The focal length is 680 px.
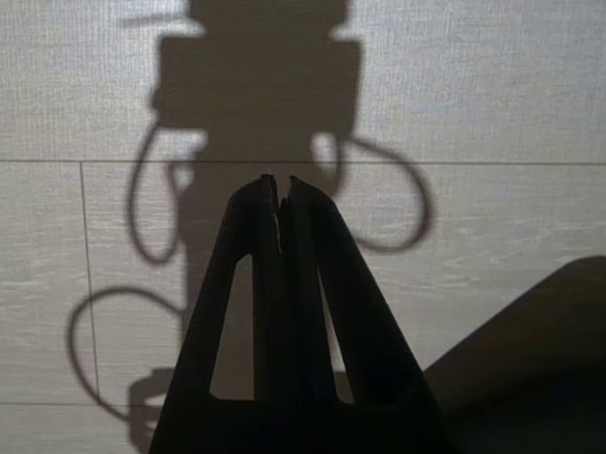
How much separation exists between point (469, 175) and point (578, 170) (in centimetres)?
7.2

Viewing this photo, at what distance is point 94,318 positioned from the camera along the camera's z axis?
1.560 ft

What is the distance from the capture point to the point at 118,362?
0.49 metres

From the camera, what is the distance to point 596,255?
49.6 centimetres

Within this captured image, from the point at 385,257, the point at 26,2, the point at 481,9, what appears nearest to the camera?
the point at 26,2

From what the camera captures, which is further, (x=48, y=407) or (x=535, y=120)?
(x=48, y=407)

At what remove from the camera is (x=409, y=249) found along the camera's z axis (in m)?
0.48

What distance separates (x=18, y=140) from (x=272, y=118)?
0.552ft

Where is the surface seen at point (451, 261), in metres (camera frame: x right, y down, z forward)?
(0.101, 0.024, 0.487)

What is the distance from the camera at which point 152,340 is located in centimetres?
48.7

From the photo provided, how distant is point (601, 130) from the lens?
0.47 m

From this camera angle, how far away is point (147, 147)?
0.44m

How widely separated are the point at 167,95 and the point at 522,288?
0.28 meters

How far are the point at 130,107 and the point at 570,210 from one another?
0.30 metres

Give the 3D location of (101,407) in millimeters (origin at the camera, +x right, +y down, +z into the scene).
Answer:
(-155, 139, 502)

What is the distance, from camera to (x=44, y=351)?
0.48m

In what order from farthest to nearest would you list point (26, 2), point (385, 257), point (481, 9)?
point (385, 257)
point (481, 9)
point (26, 2)

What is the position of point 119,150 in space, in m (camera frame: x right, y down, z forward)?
(-0.122, -0.051, 0.436)

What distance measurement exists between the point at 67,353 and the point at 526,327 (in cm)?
33.6

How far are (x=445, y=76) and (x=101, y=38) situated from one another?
0.718ft

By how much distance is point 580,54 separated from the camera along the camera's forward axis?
44.6cm

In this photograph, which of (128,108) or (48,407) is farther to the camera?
(48,407)
